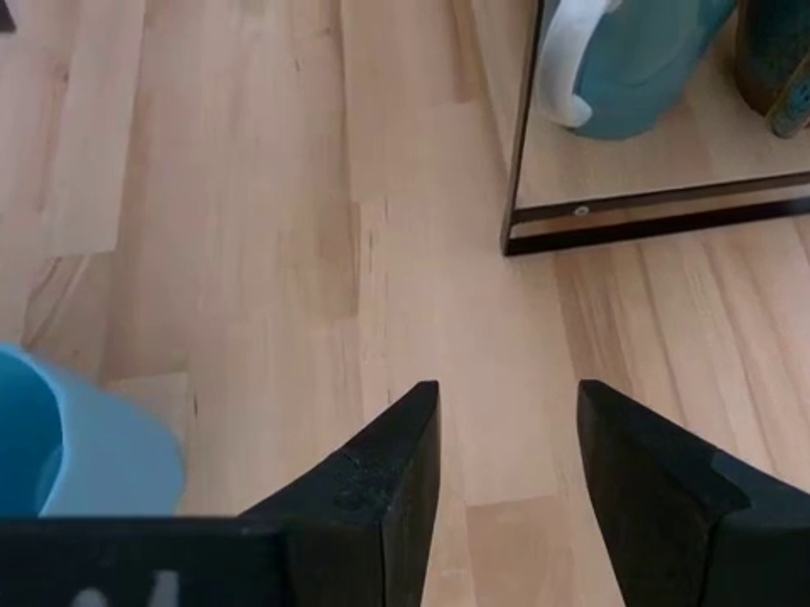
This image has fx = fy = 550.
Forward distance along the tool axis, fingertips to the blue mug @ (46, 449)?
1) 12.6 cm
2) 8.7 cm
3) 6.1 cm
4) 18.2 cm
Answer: 1
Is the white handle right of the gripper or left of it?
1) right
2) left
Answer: 1
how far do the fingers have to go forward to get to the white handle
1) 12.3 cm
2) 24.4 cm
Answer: 1
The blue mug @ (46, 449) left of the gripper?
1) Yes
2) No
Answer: 1
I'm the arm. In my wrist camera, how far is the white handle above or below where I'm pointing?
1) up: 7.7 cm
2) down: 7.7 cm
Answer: 1
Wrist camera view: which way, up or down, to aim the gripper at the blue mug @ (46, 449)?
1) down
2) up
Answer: 1
